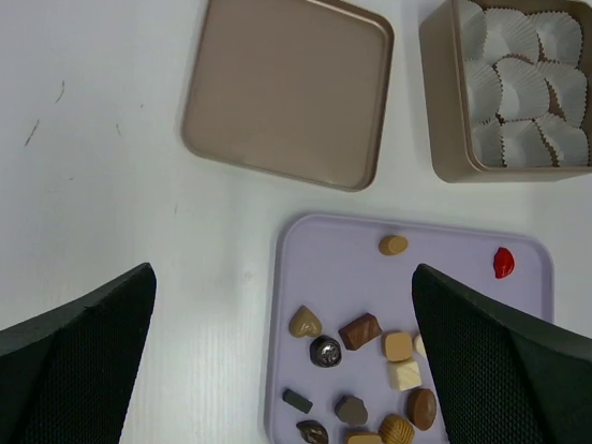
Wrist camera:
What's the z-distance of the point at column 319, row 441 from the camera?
~0.359 metres.
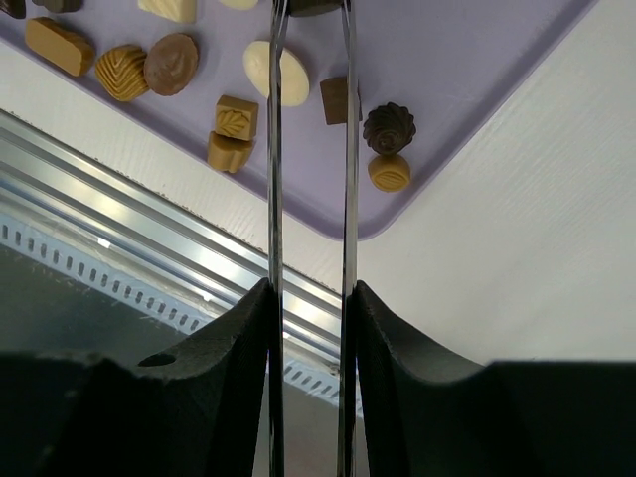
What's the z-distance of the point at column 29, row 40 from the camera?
~0.213 metres.
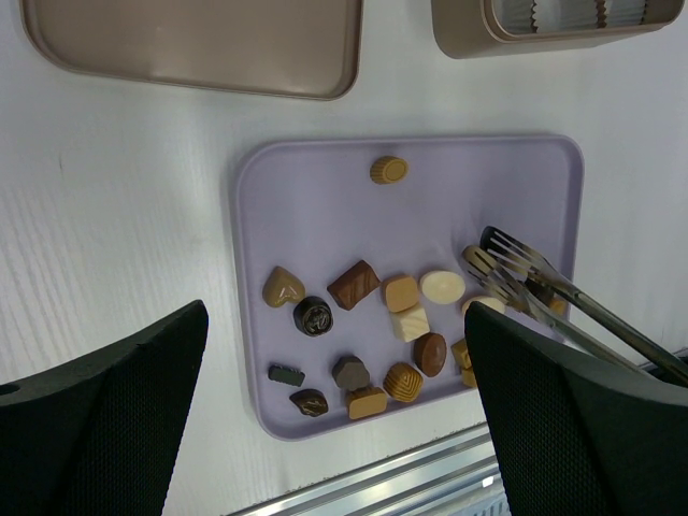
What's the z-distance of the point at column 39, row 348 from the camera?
~0.250 metres.
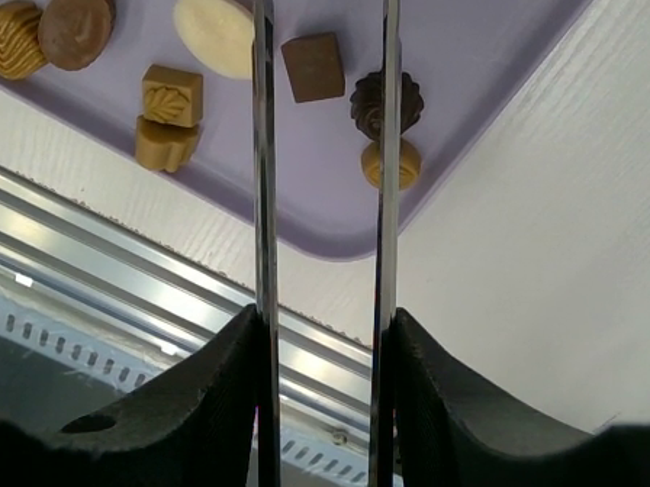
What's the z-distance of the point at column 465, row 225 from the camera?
~0.267 metres.
